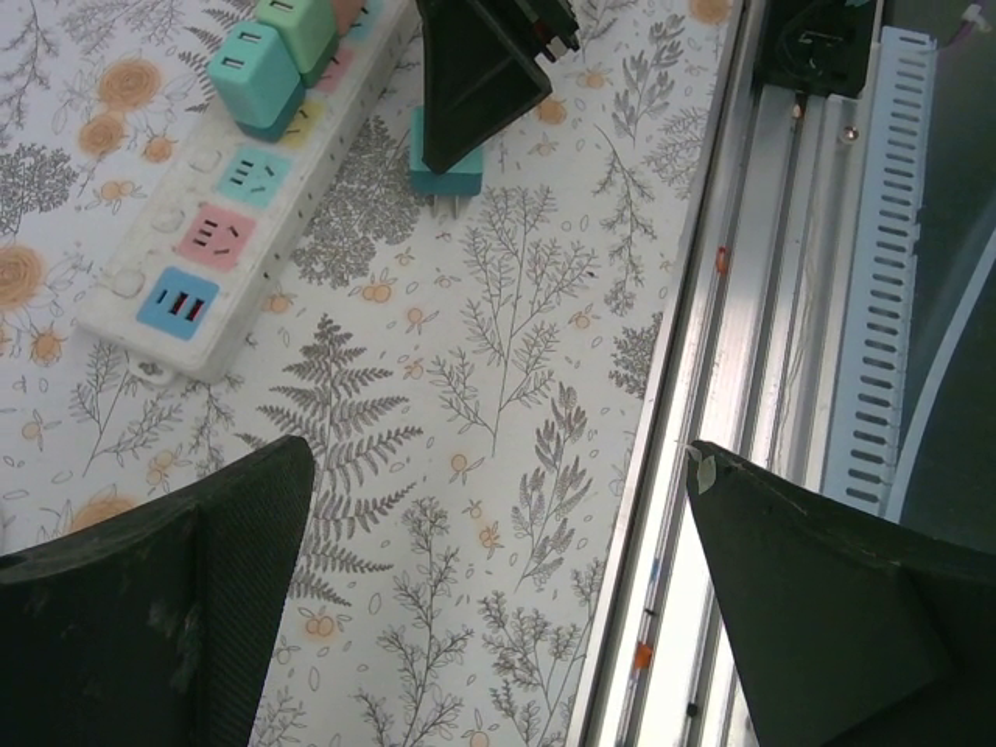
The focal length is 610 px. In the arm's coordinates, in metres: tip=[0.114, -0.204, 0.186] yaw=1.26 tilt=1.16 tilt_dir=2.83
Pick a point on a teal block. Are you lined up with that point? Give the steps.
Teal block: at (254, 73)
Spot straight below the gripper: (501, 509)
Offset right in the image ≈ -0.128 m
Offset up in the image ≈ 0.212 m
Image right, in the arm's axes = (cos(yaw), sin(yaw)) = (cos(1.26), sin(1.26)) = (0.306, 0.952)
Image up, in the arm's axes = (-sin(yaw), cos(yaw)) = (-0.952, 0.306)
Move = offset right · image right + offset up · image up = -0.128 · (0.306, 0.952) + 0.212 · (-0.952, 0.306) = (-0.241, -0.057) m
Goal = tip + move = (0.114, -0.204) + (-0.241, -0.057) = (-0.127, -0.261) m
Distance to move = √((-0.241)² + (-0.057)²) = 0.248 m
Lined up (within 0.02 m)? 0.248 ≥ 0.02, so no
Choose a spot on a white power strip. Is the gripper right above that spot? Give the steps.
White power strip: at (178, 296)
Spot straight below the gripper: (501, 509)
Offset right in the image ≈ -0.173 m
Offset up in the image ≈ 0.107 m
Image right, in the arm's axes = (cos(yaw), sin(yaw)) = (cos(1.26), sin(1.26)) = (0.306, 0.952)
Image up, in the arm's axes = (-sin(yaw), cos(yaw)) = (-0.952, 0.306)
Move = offset right · image right + offset up · image up = -0.173 · (0.306, 0.952) + 0.107 · (-0.952, 0.306) = (-0.155, -0.132) m
Goal = tip + move = (0.114, -0.204) + (-0.155, -0.132) = (-0.041, -0.336) m
Distance to move = √((-0.155)² + (-0.132)²) = 0.204 m
Lined up (within 0.02 m)? 0.204 ≥ 0.02, so no
